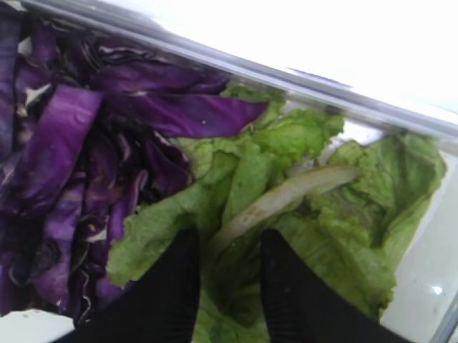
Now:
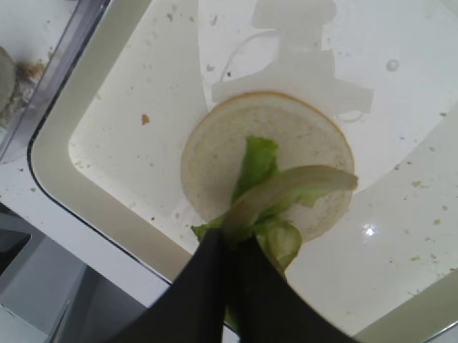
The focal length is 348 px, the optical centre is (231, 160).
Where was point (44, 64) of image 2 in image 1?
out of view
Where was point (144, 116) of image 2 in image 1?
out of view
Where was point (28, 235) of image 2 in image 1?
out of view
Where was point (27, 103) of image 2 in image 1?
out of view
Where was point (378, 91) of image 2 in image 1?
out of view
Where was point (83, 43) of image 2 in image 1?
out of view
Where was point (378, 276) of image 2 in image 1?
out of view
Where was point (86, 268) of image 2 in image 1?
out of view
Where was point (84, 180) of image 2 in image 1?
out of view
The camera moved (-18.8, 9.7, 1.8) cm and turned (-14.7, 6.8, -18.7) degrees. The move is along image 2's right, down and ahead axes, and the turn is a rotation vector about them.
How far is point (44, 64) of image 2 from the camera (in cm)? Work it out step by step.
Same point in image 1: out of view, so can't triangulate
Depth ≈ 21.4 cm
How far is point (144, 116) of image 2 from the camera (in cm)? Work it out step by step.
Same point in image 1: out of view, so can't triangulate
Depth ≈ 21.2 cm
